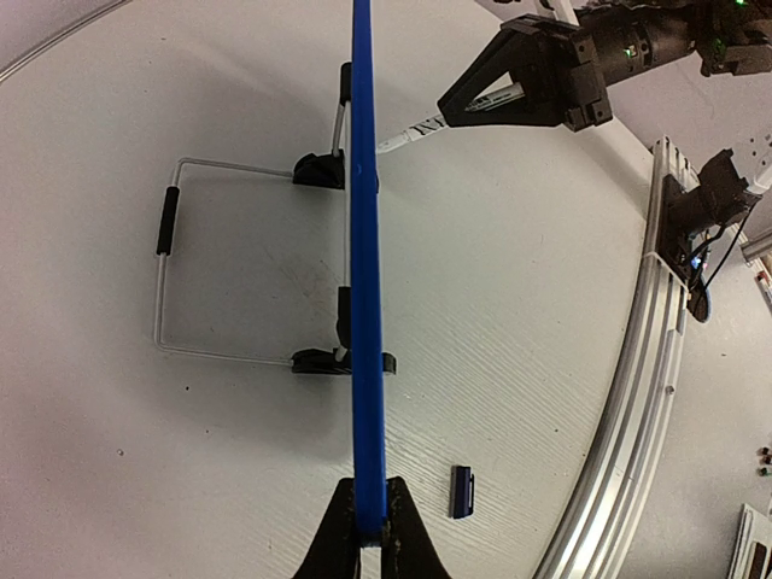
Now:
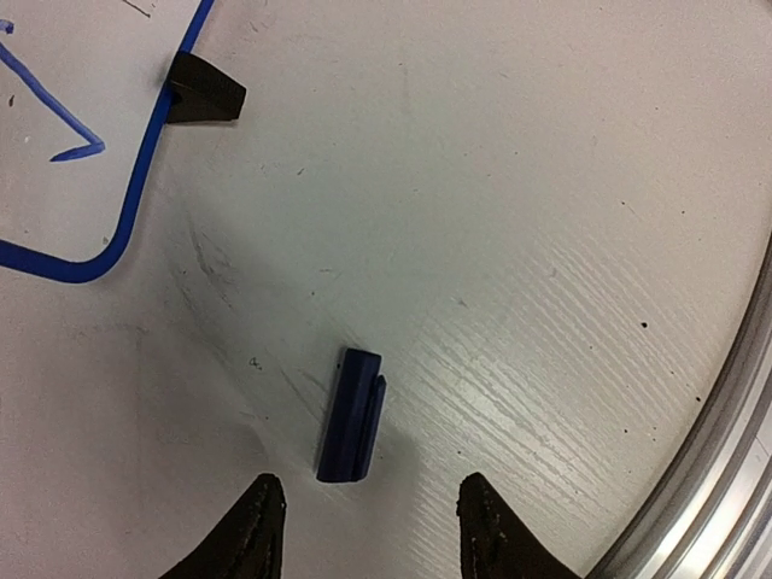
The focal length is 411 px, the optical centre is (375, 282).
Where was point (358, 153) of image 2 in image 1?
[444, 383]
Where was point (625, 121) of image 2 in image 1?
[544, 335]
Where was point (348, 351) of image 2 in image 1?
[457, 467]
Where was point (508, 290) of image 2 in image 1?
[505, 430]
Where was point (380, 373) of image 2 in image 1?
[471, 476]
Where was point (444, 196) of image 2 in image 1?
[478, 396]
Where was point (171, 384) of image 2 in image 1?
hidden
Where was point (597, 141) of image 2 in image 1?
[533, 352]
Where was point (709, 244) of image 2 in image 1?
[583, 385]
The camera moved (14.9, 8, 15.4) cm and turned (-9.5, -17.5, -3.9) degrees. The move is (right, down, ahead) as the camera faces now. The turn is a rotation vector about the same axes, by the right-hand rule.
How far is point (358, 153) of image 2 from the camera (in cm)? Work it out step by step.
Same point in image 1: (444, 383)
Lens distortion: small
Without the rotation = (444, 383) rotated by (9.5, 17.5, 3.9) degrees = (575, 328)
Disparity in x = 575 - 358 = 217 px
Pixels from centre = 575 - 375 = 200 px
Depth = (focal length * move right - pixels from centre * move ahead) / disparity = (411 * 14.9 - 200 * 15.4) / 217 = (6123.9 - 3080) / 217 = 3043.9 / 217 = 14.0 cm
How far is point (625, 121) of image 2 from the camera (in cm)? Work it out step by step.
Same point in image 1: (544, 335)
Lens distortion: too large to triangulate
Depth by eye ~ 14.9 cm
